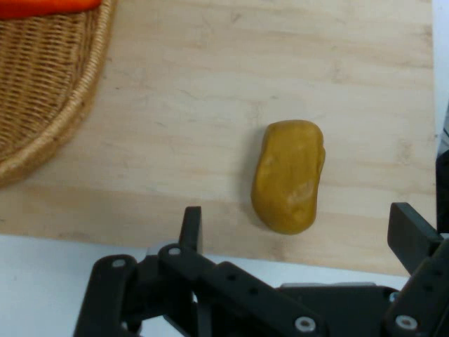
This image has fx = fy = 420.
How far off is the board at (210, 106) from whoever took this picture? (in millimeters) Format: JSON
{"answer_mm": 391}
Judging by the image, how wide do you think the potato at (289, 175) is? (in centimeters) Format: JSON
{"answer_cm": 5.0}
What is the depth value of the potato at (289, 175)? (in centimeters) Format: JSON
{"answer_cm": 32.8}
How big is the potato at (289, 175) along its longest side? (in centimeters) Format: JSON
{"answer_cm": 9.2}
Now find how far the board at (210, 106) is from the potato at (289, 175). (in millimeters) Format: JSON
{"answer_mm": 109}
